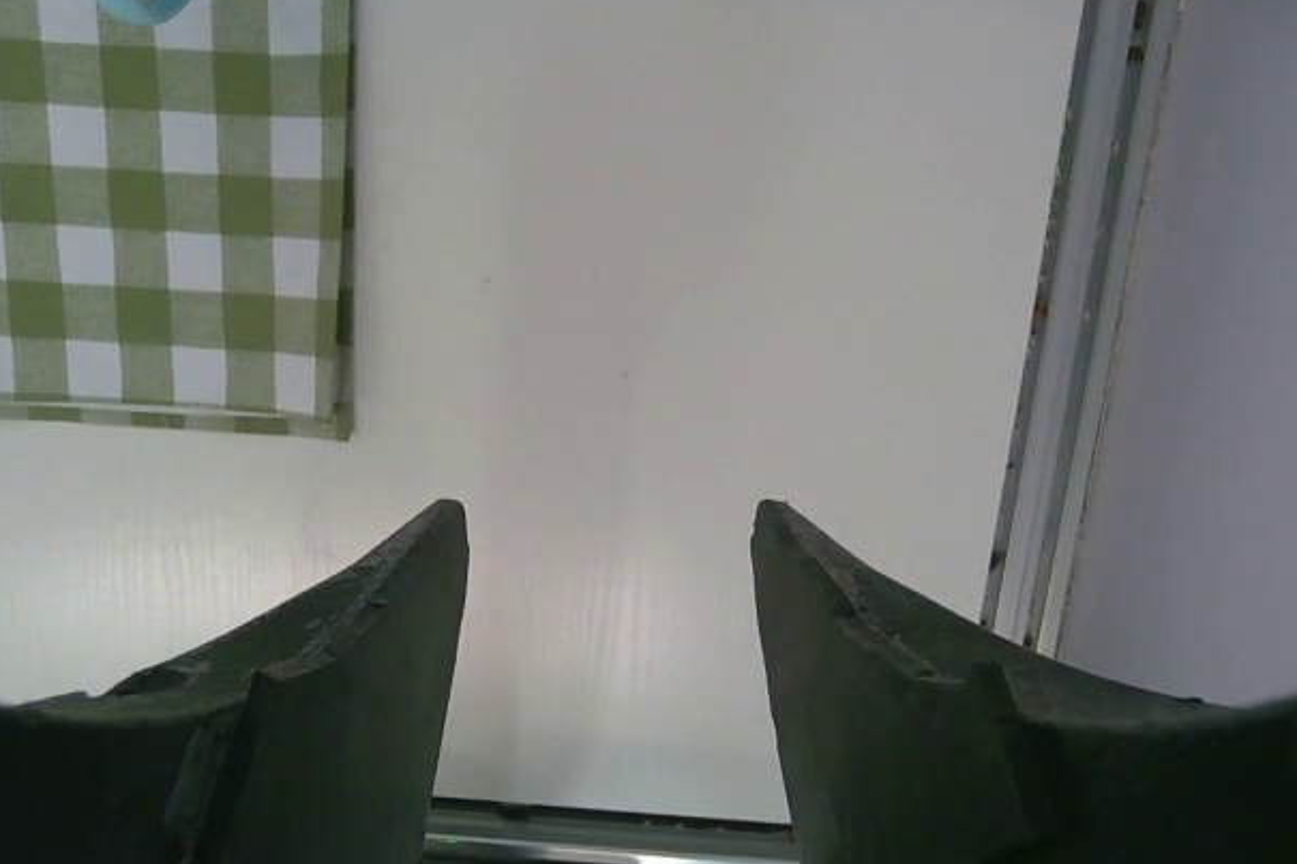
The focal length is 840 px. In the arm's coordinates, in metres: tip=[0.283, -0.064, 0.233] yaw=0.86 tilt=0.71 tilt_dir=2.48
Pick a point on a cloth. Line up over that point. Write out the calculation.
Cloth: at (136, 183)
Spot straight below the gripper: (629, 362)
Offset right in the picture ≈ -0.213 m
Offset up in the picture ≈ 0.076 m
Picture right, in the arm's axes = (cos(yaw), sin(yaw)) = (cos(0.86), sin(0.86)) = (0.652, 0.758)
Picture up, in the arm's axes = (-sin(yaw), cos(yaw)) = (-0.758, 0.652)
Move = offset right * picture right + offset up * picture up = -0.213 * (0.652, 0.758) + 0.076 * (-0.758, 0.652) = (-0.196, -0.112) m
Target = tip + move = (0.283, -0.064) + (-0.196, -0.112) = (0.087, -0.176) m
Length of the move = sqrt((-0.196)^2 + (-0.112)^2) = 0.226 m
Already lined up (within 0.02 m)? 0.226 >= 0.02, so no
